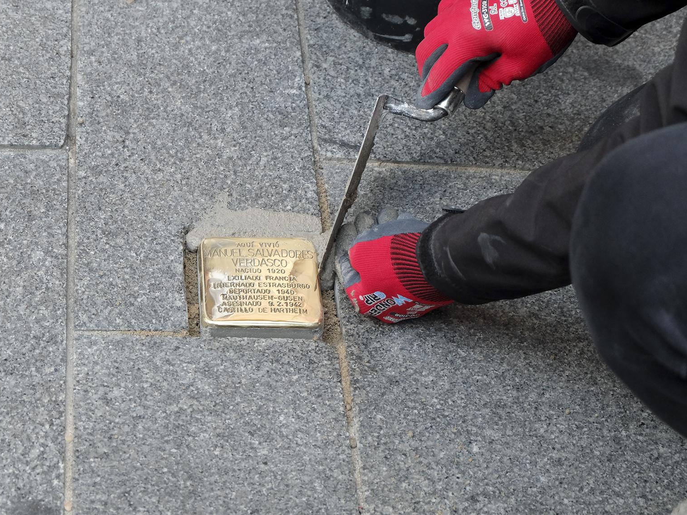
i need the depth for the spot at pixel (542,336) -> about 80.9cm
From where this photo was taken, how far away is the red work glove at pixel (386,267)? -> about 77.3cm
How far is the trowel blade at pixel (354,179) away from the red work glove at pixel (386,267)? -> about 7.9cm
Now find how far the spot at pixel (38,189) is from the metal trowel at pixel (368,145). -> about 27.7cm
In this picture, how far from the camera is the metal trowel? -> about 79.6cm
does the trowel blade exceed 34cm in distance from the camera -> yep
Now determine: the spot at pixel (653,115) or the spot at pixel (38,189), which is farther from the camera? -> the spot at pixel (38,189)
